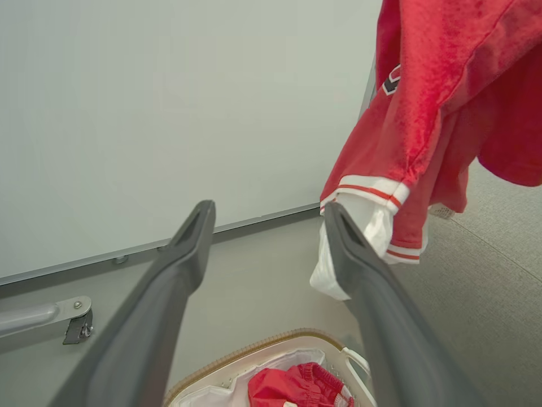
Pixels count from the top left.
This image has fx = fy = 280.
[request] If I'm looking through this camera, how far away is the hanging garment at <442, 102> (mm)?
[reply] Approximately 156 millimetres.
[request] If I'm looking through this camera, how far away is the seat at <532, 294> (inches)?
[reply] Looks like 13.5 inches.
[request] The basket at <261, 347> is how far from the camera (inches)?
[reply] Roughly 16.7 inches from the viewpoint.
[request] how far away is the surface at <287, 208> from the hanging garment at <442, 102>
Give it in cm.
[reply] Roughly 68.4 centimetres.
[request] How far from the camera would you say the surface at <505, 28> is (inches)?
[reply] Depth: 5.4 inches.
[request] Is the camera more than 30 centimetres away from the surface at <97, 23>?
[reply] Yes
